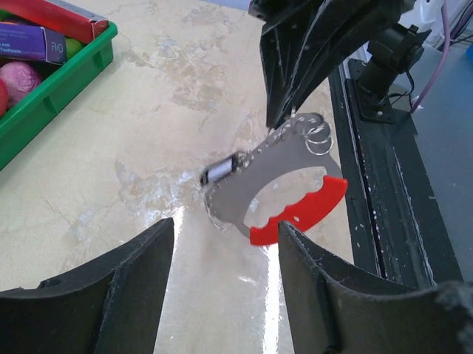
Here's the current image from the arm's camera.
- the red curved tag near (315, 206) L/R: Right
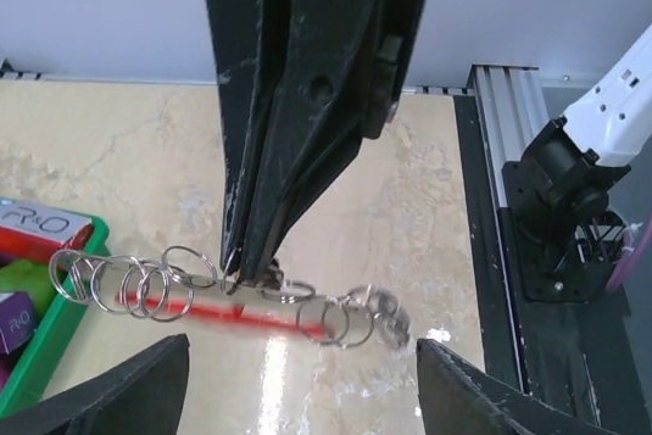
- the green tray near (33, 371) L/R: Left
